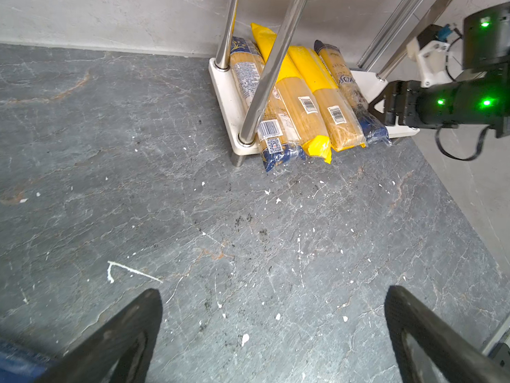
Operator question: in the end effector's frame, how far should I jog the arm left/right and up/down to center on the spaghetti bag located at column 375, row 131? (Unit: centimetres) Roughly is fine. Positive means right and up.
20, -5
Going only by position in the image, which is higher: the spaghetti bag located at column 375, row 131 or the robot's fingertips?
the spaghetti bag located at column 375, row 131
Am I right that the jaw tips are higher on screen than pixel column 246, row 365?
yes
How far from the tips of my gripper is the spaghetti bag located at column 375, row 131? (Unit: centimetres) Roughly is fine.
43
